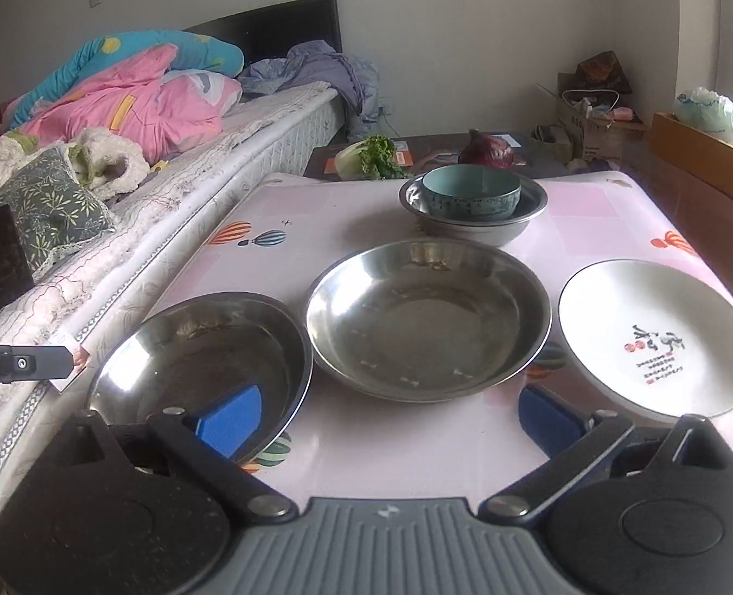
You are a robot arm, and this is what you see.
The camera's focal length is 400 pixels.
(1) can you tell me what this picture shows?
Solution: a gripper is reaching over a pink table with metal basins, a white dish and a teal bowl, next to a bed piled with bedding.
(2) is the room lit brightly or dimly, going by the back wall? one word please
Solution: dimly
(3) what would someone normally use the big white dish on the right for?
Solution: it's normally used for serving or holding food.
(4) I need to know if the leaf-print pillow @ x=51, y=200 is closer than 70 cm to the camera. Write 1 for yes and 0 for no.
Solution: 1
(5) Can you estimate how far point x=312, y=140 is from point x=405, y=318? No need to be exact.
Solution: approximately 116 cm
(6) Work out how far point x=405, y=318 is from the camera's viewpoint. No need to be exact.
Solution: approximately 35 cm
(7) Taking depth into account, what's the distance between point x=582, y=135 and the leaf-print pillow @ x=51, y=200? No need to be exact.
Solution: approximately 177 cm
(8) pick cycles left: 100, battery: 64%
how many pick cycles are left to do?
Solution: 100 pick cycles
